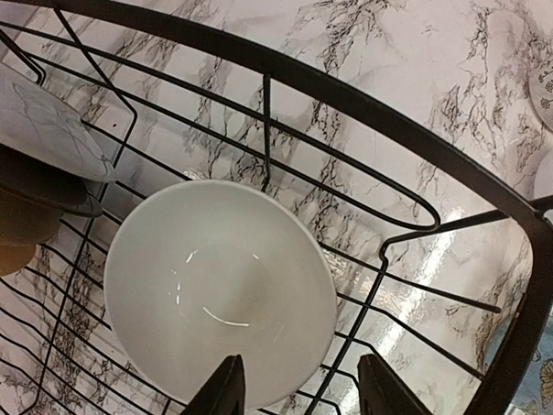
> What's the z-distance of the white bowl at x=216, y=275 from the camera?
188 millimetres
> Need to know: does aligning with the plate at x=43, y=128 require a leftward move of the jaws? Answer yes or no.
yes
> Camera frame question: should the TCP go up or down to point at the plate at x=43, y=128?
up
> By how much, and which way, is the white bowl at x=216, y=275 off to the side of the gripper?
53 millimetres left
> How far must you still advance to be level with the plate at x=43, y=128?
43 millimetres
